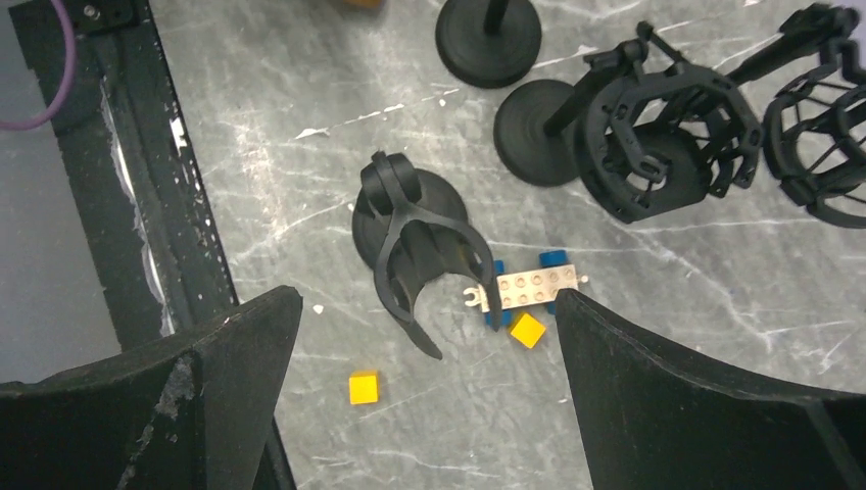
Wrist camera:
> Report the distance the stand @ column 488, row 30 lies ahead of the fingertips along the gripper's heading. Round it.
36 cm.
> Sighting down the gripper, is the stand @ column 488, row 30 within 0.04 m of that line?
No.
